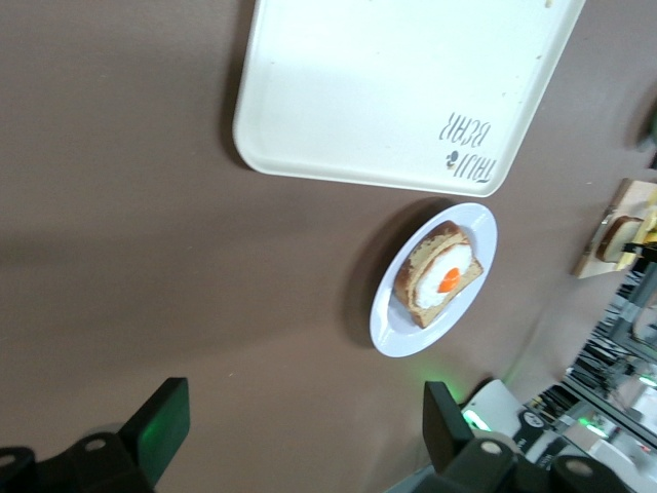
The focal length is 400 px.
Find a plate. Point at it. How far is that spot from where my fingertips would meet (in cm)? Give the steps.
Where the fingertips would meet: at (306, 401), depth ≈ 16.4 cm
Plate: at (397, 338), depth ≈ 50.7 cm
Forward = object depth - fingertip depth = 50.7 - 16.4 = 34.3 cm
Right of the fingertips ≈ 9.4 cm
Down from the fingertips ≈ 4.9 cm
Total distance = sqrt(forward^2 + right^2 + down^2) = sqrt(34.3^2 + 9.4^2 + 4.9^2) = 35.9 cm
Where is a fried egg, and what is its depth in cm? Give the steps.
Pixel: (446, 271)
Opposite edges: (421, 306), (465, 245)
Apparent size = sqrt((465 - 421)^2 + (306 - 245)^2) = 75 px
Physical size ≈ 8.8 cm
Distance = focal length * physical size / apparent size = 400 * 8.8 / 75 = 46.9 cm
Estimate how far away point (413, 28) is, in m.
0.334
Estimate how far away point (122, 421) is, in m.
0.346
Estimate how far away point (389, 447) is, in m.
0.735
